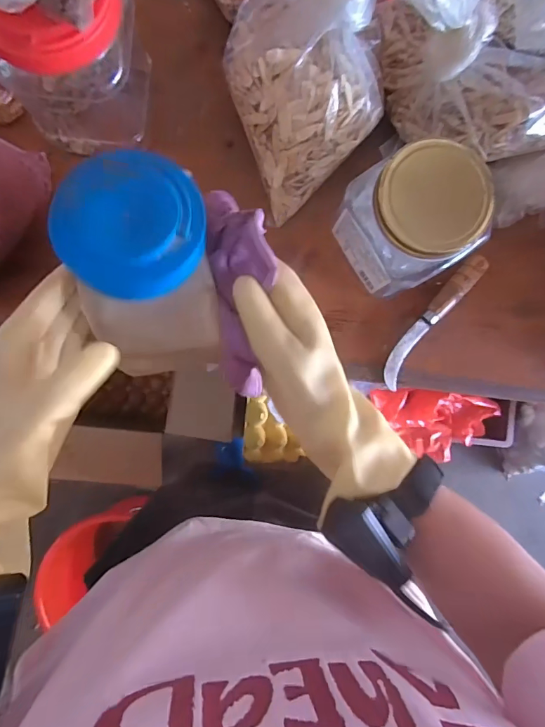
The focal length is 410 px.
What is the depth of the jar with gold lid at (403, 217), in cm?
40.4
